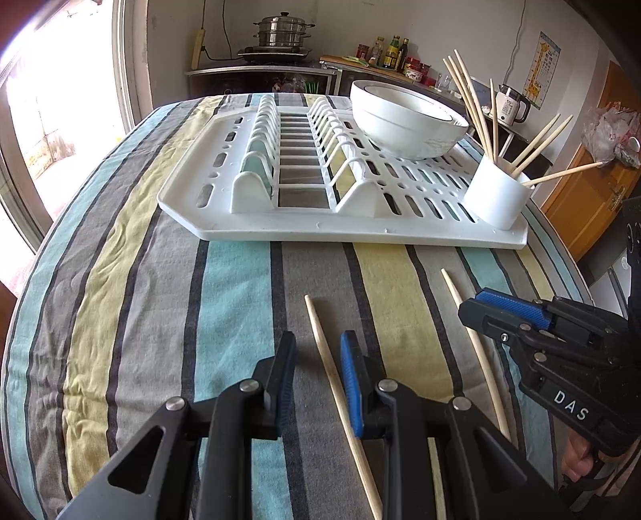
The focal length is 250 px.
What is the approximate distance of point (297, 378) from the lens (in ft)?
0.387

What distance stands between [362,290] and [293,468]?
0.112 m

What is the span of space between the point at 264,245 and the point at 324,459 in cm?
13.6

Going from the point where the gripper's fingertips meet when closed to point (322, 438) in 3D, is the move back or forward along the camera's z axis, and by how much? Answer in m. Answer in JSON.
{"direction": "back", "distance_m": 0.029}

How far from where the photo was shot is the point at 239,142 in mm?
237

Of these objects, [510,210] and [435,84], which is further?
[435,84]

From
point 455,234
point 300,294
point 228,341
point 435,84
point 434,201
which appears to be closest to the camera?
point 228,341

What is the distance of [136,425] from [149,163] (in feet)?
0.876

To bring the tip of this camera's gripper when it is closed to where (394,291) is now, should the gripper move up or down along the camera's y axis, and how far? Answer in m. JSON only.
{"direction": "up", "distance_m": 0.024}

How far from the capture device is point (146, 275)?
13.8 cm

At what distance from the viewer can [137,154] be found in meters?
0.231

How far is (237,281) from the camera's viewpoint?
0.480 feet

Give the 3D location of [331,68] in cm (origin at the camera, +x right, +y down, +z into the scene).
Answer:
(6.8, -92.4, 81.2)

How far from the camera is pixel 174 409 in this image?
0.062 meters

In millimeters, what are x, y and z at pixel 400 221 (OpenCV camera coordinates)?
(68, -43, 188)

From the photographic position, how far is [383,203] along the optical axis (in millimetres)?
200

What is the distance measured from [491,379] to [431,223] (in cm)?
13.5

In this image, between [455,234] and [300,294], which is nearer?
[300,294]

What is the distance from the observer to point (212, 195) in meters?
0.175

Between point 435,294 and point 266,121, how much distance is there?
0.784ft

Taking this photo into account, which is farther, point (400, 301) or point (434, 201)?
point (434, 201)

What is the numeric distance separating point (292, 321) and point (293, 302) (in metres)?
0.012

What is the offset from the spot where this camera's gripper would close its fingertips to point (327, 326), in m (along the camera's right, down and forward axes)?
(0.006, -0.006, 0.007)

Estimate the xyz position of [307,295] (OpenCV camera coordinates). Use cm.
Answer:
(-0.5, 1.2, 14.6)

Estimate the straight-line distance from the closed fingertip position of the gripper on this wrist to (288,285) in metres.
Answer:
0.038

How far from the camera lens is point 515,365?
13.2 cm

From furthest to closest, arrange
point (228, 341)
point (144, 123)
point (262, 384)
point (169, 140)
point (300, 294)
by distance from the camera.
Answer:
point (144, 123) → point (169, 140) → point (300, 294) → point (228, 341) → point (262, 384)
